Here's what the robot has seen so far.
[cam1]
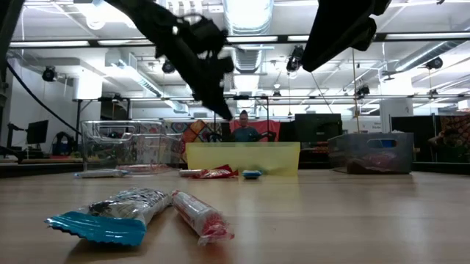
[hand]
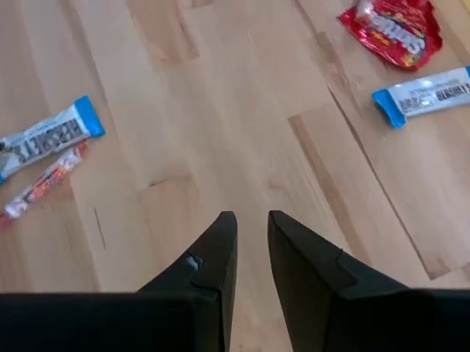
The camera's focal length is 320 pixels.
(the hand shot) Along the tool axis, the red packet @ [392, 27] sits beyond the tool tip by 20.3 cm.
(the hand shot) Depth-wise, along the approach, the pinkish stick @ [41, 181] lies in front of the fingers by 12.0 cm.
